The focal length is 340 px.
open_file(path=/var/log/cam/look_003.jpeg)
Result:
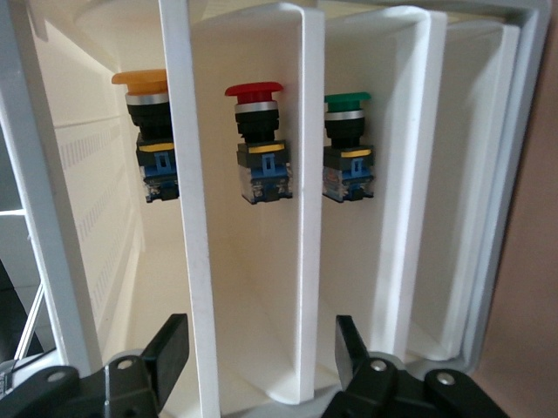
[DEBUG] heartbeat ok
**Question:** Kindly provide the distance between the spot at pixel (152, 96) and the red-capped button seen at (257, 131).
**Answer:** 6.6 cm

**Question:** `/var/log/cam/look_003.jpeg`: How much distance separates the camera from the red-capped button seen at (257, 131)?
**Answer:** 22.0 cm

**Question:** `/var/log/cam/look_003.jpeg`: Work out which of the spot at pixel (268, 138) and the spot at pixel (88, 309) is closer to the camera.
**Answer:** the spot at pixel (88, 309)

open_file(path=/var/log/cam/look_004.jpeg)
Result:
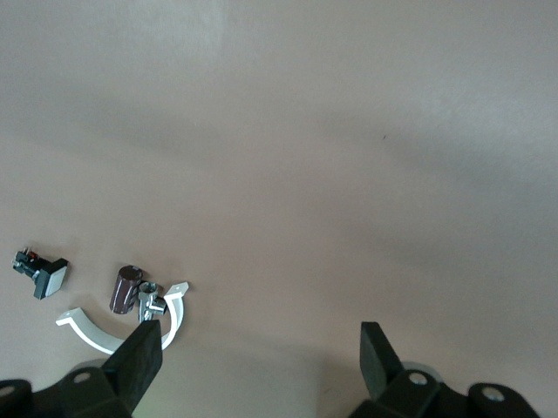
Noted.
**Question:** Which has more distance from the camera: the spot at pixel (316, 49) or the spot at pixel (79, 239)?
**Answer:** the spot at pixel (79, 239)

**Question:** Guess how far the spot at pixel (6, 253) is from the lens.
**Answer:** 45.2 cm

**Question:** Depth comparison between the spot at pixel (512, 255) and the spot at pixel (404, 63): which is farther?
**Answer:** the spot at pixel (512, 255)

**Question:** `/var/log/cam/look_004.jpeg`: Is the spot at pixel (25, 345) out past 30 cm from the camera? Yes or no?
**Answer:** yes

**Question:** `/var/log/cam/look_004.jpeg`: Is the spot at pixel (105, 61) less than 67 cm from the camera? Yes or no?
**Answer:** yes

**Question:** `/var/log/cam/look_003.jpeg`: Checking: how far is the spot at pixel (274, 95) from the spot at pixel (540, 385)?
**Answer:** 27.1 cm

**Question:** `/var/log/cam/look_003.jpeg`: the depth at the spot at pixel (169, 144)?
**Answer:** 20.3 cm

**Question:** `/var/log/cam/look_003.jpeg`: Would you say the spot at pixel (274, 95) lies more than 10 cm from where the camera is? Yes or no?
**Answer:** yes

